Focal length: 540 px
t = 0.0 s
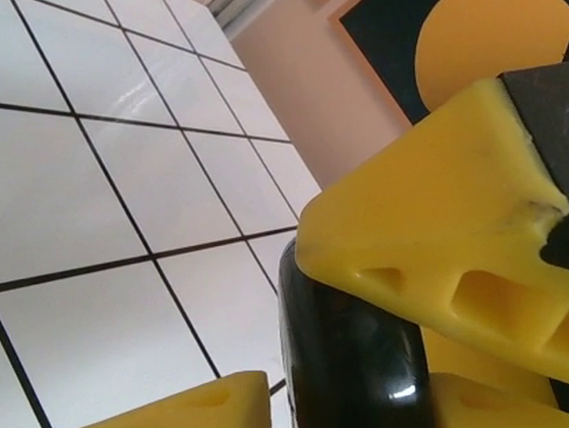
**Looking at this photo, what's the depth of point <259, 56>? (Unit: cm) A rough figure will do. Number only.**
69

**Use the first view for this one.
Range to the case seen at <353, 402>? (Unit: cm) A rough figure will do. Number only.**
7

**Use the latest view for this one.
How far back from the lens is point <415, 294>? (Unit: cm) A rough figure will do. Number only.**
7

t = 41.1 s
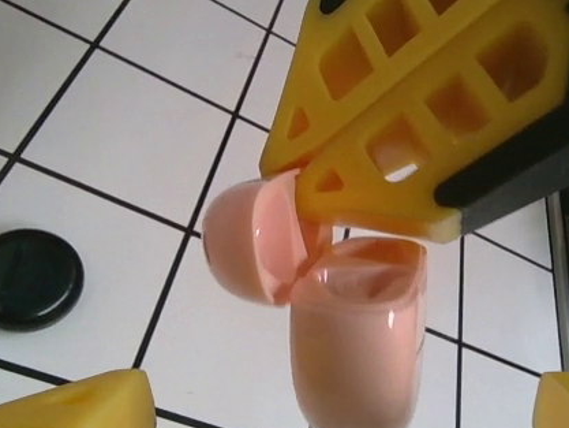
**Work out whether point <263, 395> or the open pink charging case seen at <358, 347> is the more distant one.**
point <263, 395>

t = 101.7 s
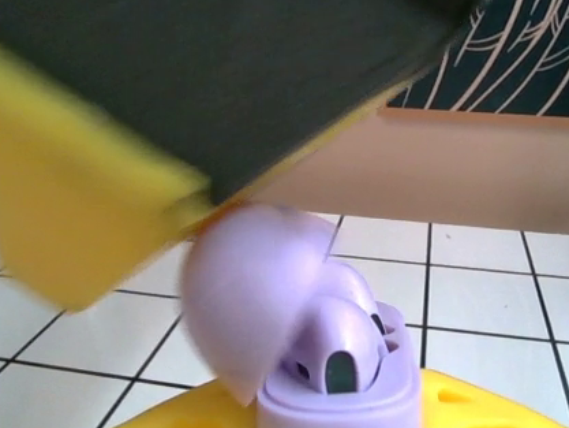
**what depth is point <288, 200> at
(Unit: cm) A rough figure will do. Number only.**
72

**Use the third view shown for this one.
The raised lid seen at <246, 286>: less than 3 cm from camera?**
No.

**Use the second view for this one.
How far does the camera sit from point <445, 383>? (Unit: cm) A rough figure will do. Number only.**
35

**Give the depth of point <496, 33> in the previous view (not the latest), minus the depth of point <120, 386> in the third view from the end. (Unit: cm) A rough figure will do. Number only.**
-17

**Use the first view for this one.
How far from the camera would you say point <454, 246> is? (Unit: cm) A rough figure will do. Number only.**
6

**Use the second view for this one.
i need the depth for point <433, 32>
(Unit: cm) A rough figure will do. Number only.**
9

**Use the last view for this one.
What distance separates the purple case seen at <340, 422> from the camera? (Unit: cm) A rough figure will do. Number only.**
6

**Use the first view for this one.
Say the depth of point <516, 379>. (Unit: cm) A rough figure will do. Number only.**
12

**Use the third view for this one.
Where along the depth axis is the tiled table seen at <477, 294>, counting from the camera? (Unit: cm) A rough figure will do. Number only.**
47

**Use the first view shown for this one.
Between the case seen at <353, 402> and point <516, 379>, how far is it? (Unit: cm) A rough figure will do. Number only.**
6

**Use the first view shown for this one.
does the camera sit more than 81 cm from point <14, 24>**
No.

